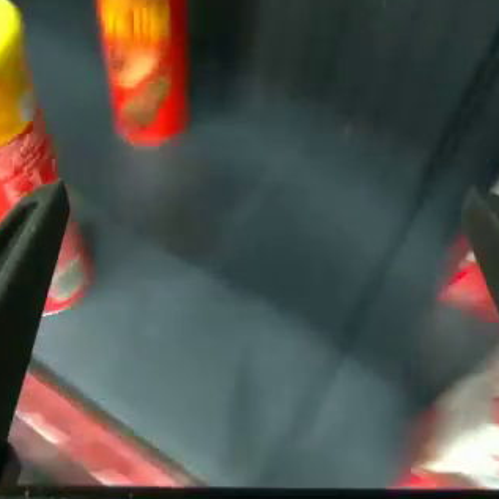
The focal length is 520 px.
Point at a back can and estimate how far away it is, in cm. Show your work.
Pixel: (139, 35)
Endpoints: (101, 38), (187, 34)
Size in the image = sqrt((187 - 101)^2 + (38 - 34)^2) = 86 px
Physical size: about 6.8 cm
Depth = focal length * physical size / size in the image = 520 * 6.8 / 86 = 41.1 cm
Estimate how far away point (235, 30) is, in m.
0.464
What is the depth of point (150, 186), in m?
0.438
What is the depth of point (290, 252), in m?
0.407
